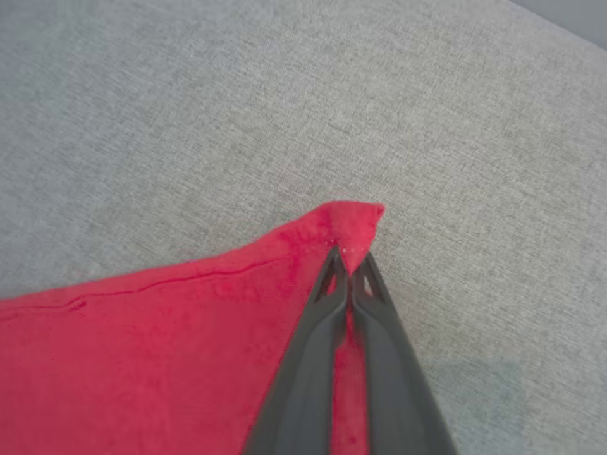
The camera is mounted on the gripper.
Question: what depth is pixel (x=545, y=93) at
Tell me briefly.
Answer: It's about 14.0 cm away.

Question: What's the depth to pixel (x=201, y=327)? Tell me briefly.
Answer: I'd estimate 12.9 cm.

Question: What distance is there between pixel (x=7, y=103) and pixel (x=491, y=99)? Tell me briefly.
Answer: ~23.6 cm

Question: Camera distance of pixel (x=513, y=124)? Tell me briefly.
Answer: It's about 13.8 cm away.

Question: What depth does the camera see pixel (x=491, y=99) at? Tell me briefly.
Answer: Its depth is about 14.1 cm.

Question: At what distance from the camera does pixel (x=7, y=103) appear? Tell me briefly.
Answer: Pixel (x=7, y=103) sits about 15.8 cm away.

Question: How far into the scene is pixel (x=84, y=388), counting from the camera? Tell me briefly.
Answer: It's roughly 12.9 cm from the lens.

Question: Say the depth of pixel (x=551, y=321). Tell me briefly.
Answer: 12.3 cm.

